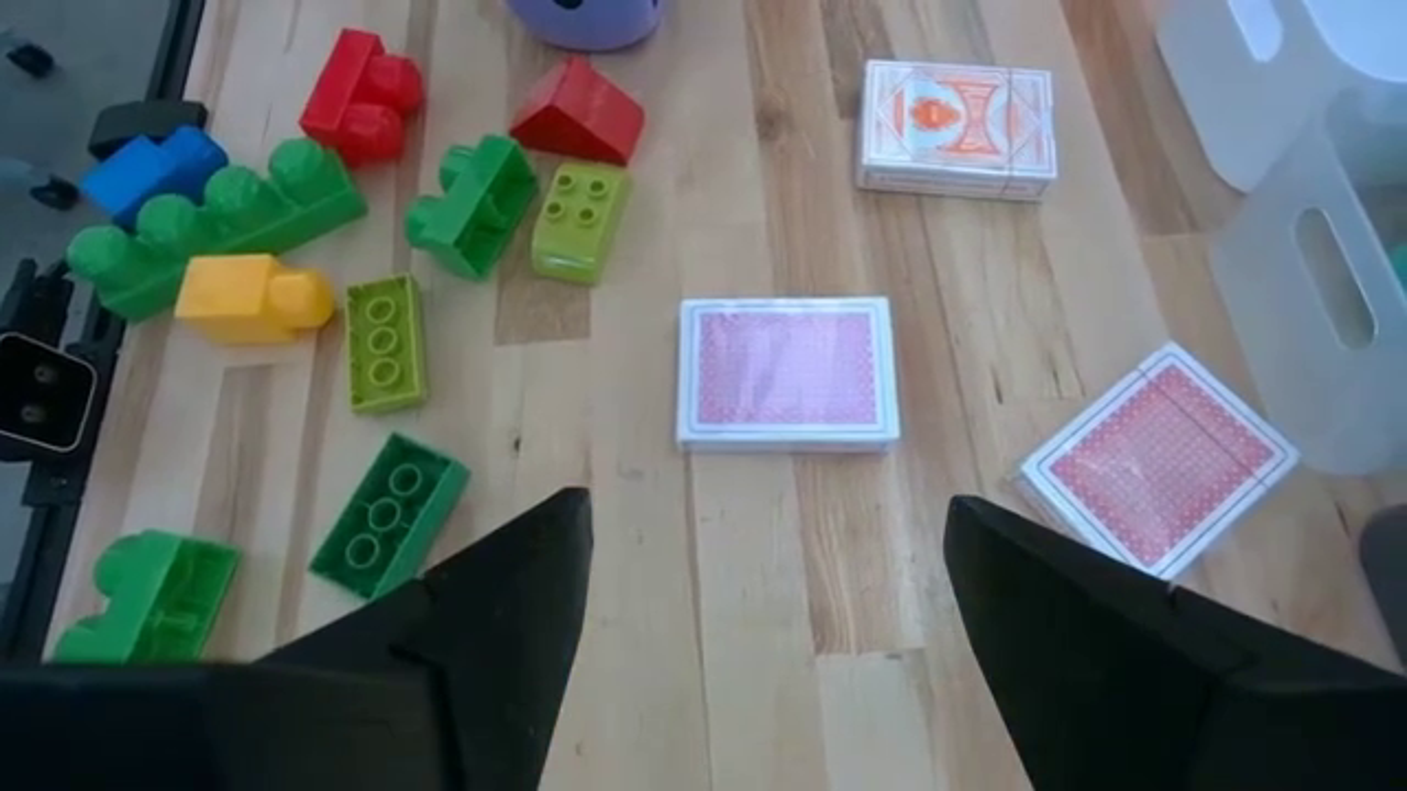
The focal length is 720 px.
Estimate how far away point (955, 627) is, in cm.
28.3
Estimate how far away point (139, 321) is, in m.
0.35
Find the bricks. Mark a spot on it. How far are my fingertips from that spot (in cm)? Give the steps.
Where the fingertips would meet: at (771, 519), depth ≈ 10.9 cm
Bricks: at (418, 510), depth ≈ 29.4 cm
Ahead = object depth - fingertip depth = 29.4 - 10.9 = 18.5 cm
Right of the fingertips ≈ -12.7 cm
Down from the fingertips ≈ 2.8 cm
Total distance = √(ahead² + right² + down²) = √(18.5² + (-12.7)² + 2.8²) = 22.6 cm
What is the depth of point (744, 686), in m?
0.28
